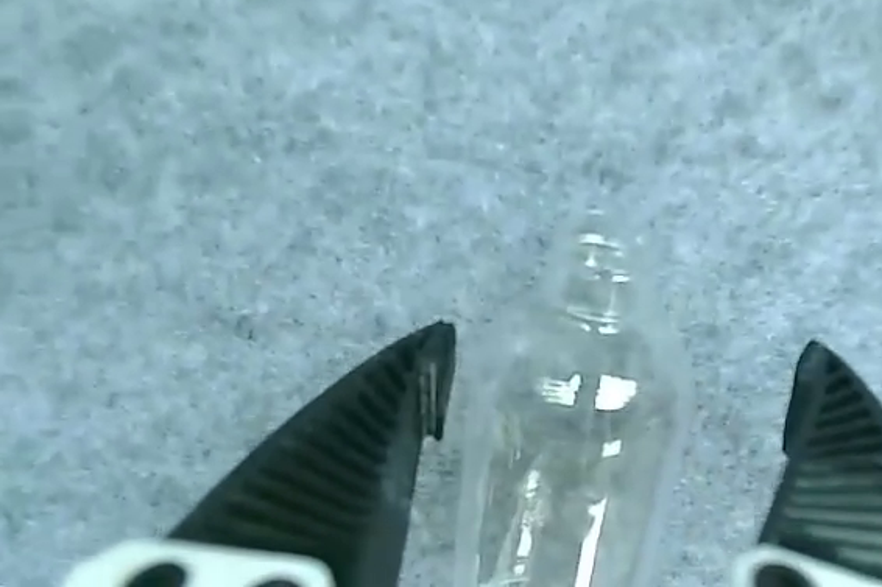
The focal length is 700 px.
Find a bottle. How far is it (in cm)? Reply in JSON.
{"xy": [583, 404], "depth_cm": 15.4}
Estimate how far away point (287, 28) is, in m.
0.126
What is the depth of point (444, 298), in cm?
14.7
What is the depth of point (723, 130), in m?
0.132
